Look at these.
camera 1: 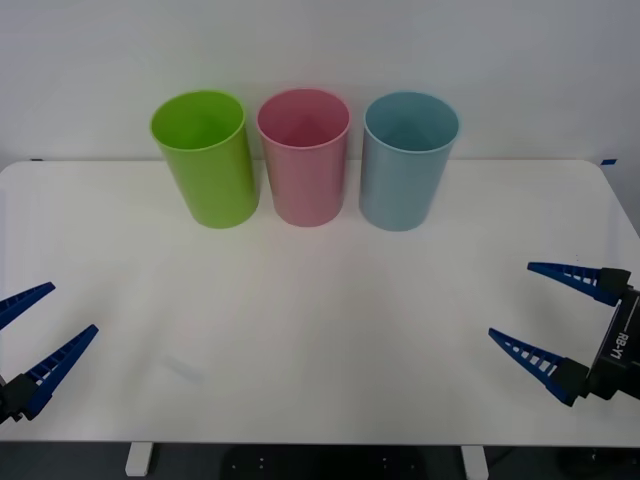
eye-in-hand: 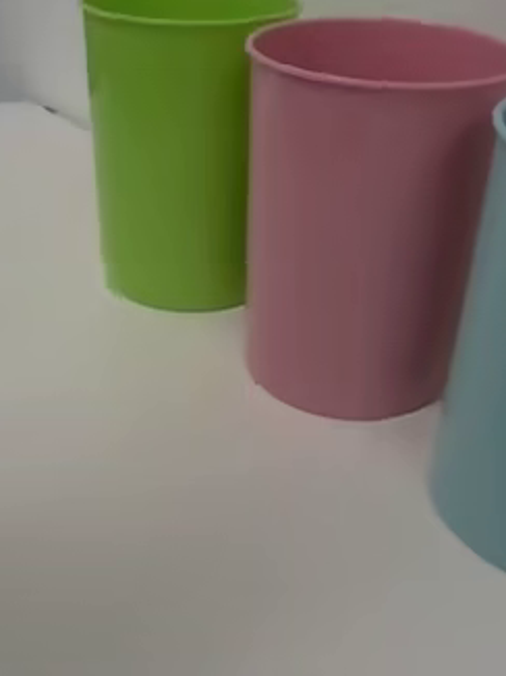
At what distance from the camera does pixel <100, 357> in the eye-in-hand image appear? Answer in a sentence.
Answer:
Seen from the camera, pixel <100, 357> in the eye-in-hand image lies at a depth of 0.605 metres.
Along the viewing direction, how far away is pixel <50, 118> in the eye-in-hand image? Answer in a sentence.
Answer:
The picture puts pixel <50, 118> in the eye-in-hand image at a depth of 1.072 metres.
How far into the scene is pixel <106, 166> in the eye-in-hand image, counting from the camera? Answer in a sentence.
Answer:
From the lens, pixel <106, 166> in the eye-in-hand image is about 0.630 metres away.
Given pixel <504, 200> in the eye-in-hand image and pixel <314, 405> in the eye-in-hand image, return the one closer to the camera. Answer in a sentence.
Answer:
Looking at pixel <504, 200> in the eye-in-hand image and pixel <314, 405> in the eye-in-hand image, what sits nearer the lens is pixel <504, 200> in the eye-in-hand image.
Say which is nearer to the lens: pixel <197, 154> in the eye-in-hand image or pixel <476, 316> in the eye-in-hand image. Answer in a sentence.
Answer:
Depth-wise, of pixel <197, 154> in the eye-in-hand image and pixel <476, 316> in the eye-in-hand image, the nearer is pixel <476, 316> in the eye-in-hand image.
